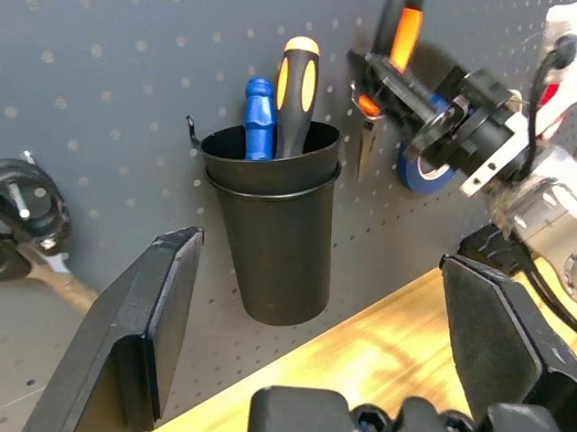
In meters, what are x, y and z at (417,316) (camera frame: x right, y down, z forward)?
(0.163, 0.128, 0.543)

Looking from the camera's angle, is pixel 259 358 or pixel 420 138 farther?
pixel 259 358

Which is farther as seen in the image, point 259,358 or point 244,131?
point 259,358

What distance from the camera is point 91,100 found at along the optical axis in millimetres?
250

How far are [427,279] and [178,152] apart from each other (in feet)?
1.380

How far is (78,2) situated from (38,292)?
17.2 cm

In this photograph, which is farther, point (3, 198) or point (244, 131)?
point (244, 131)

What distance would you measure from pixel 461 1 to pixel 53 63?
1.121 feet

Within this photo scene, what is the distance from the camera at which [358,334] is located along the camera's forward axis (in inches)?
20.72

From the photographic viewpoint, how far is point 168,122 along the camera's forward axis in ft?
0.921

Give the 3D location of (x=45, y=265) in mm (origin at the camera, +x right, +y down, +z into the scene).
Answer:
(-138, 28, 248)

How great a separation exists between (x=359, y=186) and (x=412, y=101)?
0.131 meters

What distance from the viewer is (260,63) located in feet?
0.991

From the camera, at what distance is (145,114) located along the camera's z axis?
270 millimetres

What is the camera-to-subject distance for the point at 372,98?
327 millimetres

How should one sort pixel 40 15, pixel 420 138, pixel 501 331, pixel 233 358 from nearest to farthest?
1. pixel 501 331
2. pixel 40 15
3. pixel 420 138
4. pixel 233 358

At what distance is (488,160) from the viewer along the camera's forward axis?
0.290 m

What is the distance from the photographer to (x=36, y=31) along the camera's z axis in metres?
0.224

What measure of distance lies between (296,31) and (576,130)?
58.2cm

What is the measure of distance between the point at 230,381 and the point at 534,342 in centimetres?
38.7

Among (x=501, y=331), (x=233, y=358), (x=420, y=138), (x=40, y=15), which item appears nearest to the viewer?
(x=501, y=331)

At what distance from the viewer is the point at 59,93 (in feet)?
0.784

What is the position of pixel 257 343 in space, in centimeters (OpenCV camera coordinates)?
(-3.1, 12.7, 42.8)
